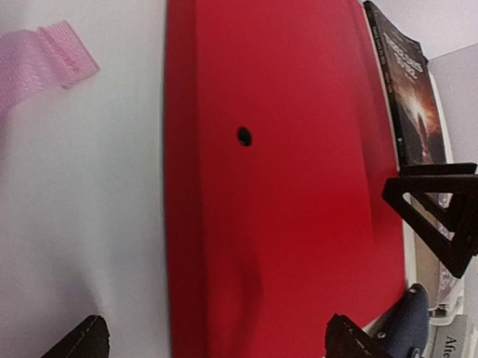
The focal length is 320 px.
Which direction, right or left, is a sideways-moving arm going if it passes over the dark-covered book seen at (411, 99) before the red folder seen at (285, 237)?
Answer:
Left
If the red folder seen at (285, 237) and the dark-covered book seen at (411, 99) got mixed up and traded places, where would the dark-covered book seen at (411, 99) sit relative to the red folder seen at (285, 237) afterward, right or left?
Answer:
Left
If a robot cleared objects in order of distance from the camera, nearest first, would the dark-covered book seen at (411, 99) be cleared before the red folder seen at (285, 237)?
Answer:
No
